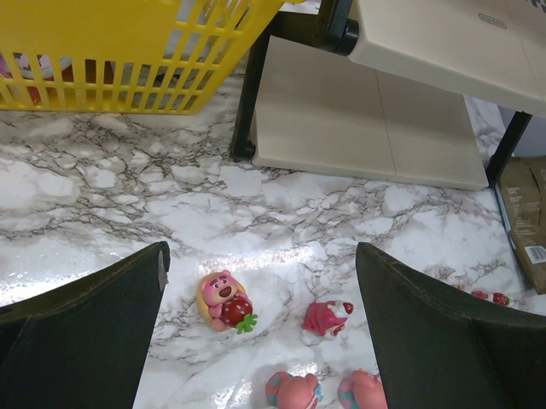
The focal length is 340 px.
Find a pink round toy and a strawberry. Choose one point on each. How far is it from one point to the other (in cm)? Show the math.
Pink round toy: pixel (287, 391), depth: about 33.5 cm
Strawberry: pixel (237, 315), depth: about 32.5 cm
Offset across the image: about 9.4 cm
Depth offset = 33.5 - 32.5 = 1.0 cm
Total distance = sqrt(offset across the image^2 + depth offset^2) = sqrt(9.4^2 + 1.0^2) = 9.5 cm
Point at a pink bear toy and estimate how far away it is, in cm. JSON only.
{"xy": [327, 317], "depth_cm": 37.0}
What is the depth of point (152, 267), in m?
0.131
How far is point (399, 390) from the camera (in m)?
0.098
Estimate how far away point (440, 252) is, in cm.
54.7
